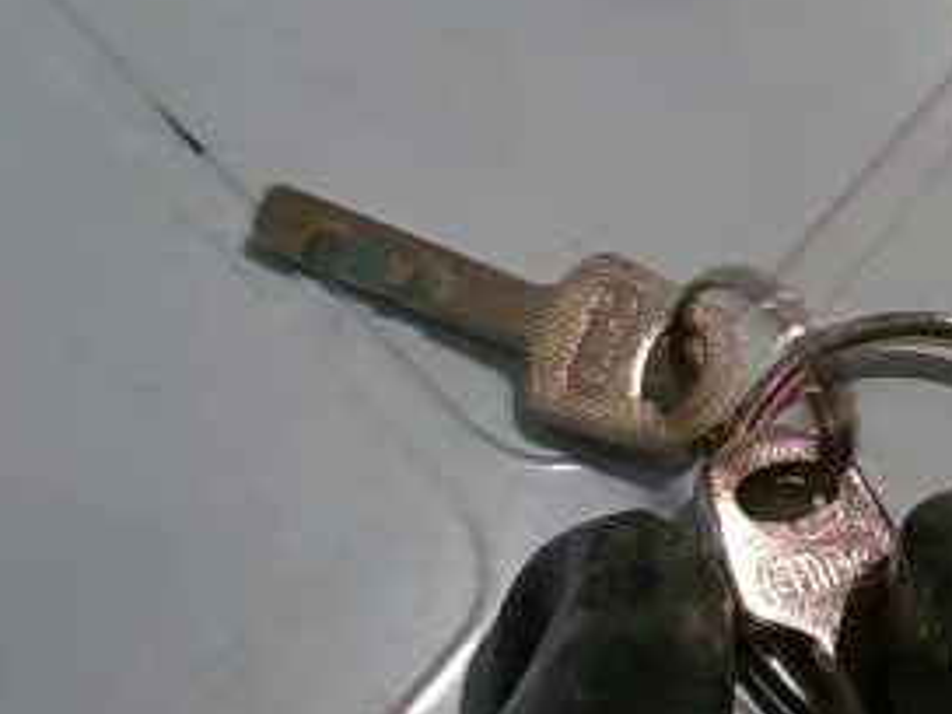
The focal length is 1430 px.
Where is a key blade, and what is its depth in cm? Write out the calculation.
Location: (477, 302)
Opposite edges: (258, 214), (534, 326)
Apparent size = sqrt((534 - 258)^2 + (326 - 214)^2) = 298 px
Physical size ≈ 2.4 cm
Depth = focal length * physical size / apparent size = 1430 * 2.4 / 298 = 11.5 cm
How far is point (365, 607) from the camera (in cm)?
10.5
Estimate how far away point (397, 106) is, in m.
0.126
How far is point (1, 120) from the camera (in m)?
0.116
